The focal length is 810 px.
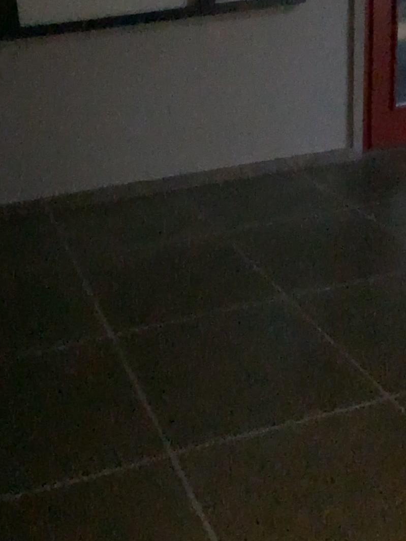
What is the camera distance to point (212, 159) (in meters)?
4.24

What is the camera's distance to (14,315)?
120 inches

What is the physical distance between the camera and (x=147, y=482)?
7.06ft

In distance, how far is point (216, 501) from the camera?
6.81 ft

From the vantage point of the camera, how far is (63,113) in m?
3.88

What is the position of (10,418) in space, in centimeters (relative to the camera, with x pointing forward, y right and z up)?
(245, -58, -44)

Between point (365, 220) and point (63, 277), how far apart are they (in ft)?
4.53

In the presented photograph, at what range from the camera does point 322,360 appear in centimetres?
265

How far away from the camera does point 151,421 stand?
239 centimetres

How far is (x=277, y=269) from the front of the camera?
3.29 metres

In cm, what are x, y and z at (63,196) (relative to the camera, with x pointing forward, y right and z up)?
(405, -70, 37)

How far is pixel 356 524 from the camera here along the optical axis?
6.53ft

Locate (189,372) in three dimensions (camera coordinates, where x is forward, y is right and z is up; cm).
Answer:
(262, -4, -32)

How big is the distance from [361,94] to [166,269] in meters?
1.74
